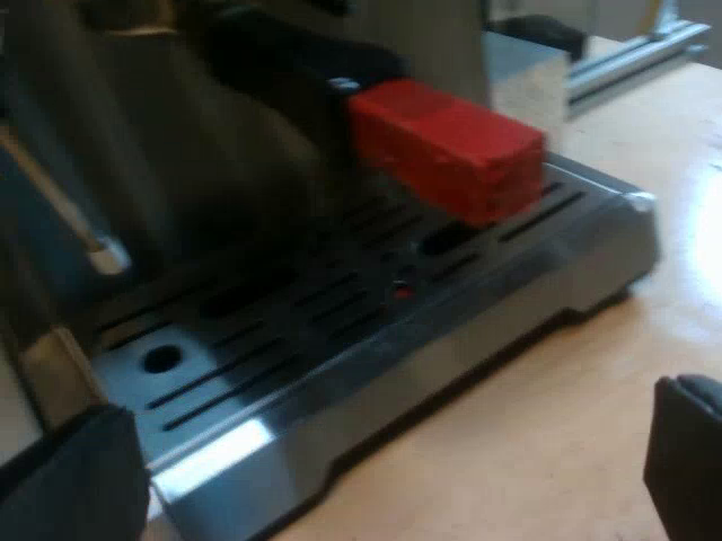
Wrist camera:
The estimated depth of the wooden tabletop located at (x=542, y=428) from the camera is 0.319 m.
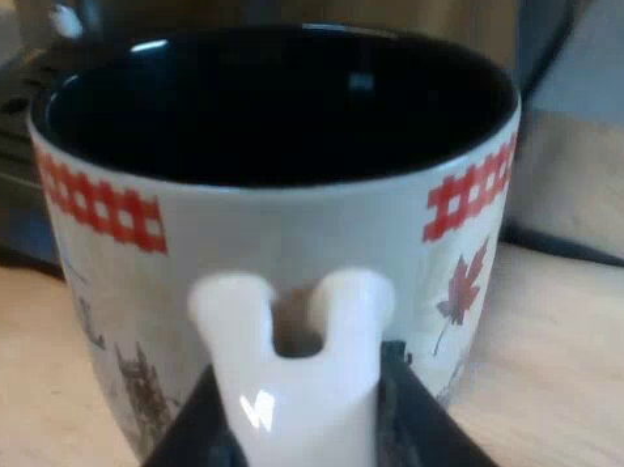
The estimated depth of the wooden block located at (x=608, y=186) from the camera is 0.370 m.
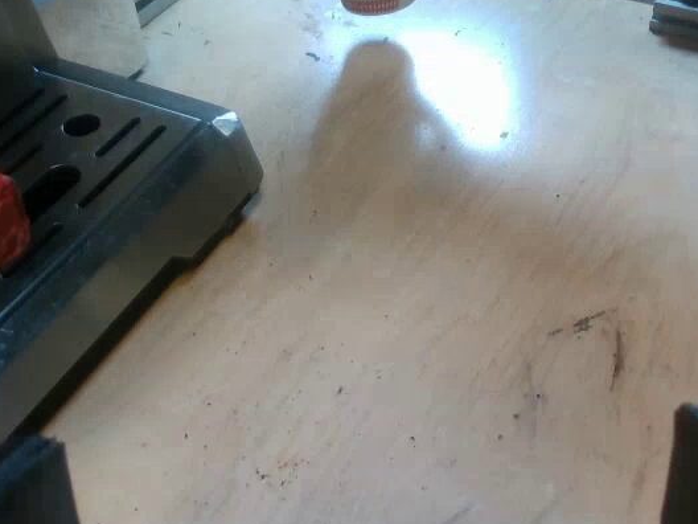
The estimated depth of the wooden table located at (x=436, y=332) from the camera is 0.373 m.
